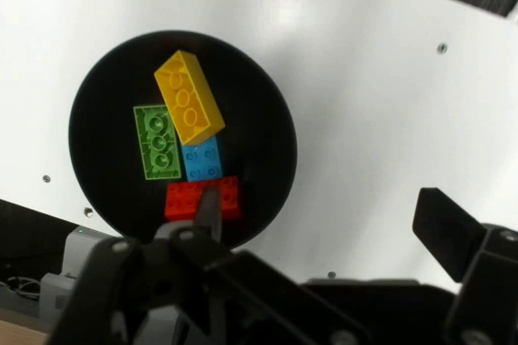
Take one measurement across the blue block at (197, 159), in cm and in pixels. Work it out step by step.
Real size ≈ 3.2 cm
Endpoints: (183, 162), (220, 156)
Apparent size = sqrt((220 - 183)^2 + (162 - 156)^2) = 37 px
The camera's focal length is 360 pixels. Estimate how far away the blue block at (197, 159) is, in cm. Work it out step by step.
Depth = focal length * real size / apparent size = 360 * 3.2 / 37 = 31.1 cm
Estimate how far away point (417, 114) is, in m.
0.306
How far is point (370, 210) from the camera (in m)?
0.337
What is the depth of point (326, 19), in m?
0.289
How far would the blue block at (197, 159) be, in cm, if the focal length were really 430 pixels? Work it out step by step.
Depth = focal length * real size / apparent size = 430 * 3.2 / 37 = 37.2 cm
